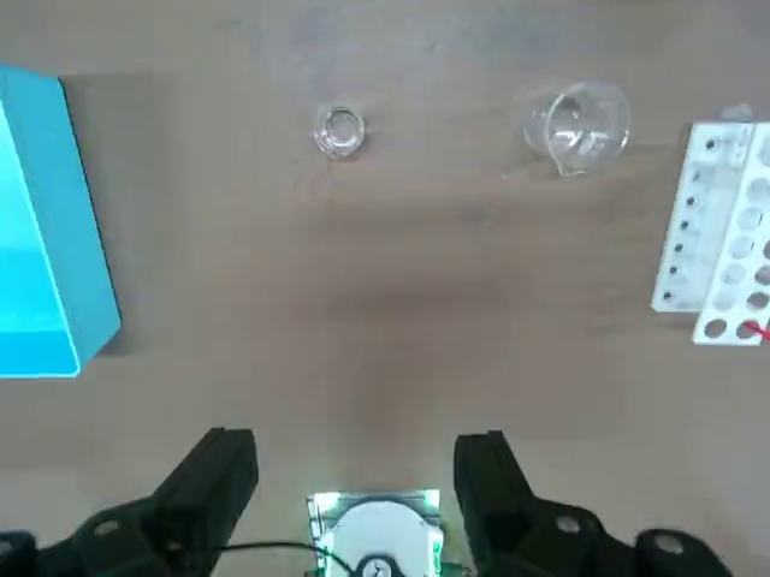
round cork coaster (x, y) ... not in frame
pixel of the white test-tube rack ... x=722, y=239
